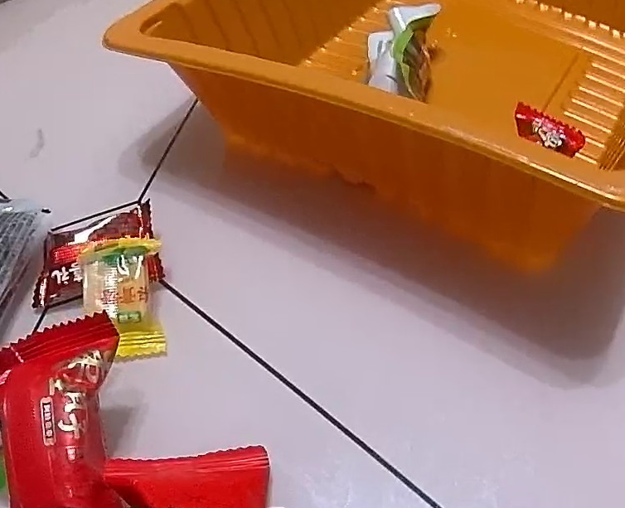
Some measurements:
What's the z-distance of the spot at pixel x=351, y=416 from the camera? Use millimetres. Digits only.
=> 190
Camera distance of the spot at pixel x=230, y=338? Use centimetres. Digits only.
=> 21.3
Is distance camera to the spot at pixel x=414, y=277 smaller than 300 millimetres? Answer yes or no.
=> Yes.
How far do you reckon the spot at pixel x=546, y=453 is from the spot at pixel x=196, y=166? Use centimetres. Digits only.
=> 18.8
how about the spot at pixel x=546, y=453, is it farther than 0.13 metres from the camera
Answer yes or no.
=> Yes.
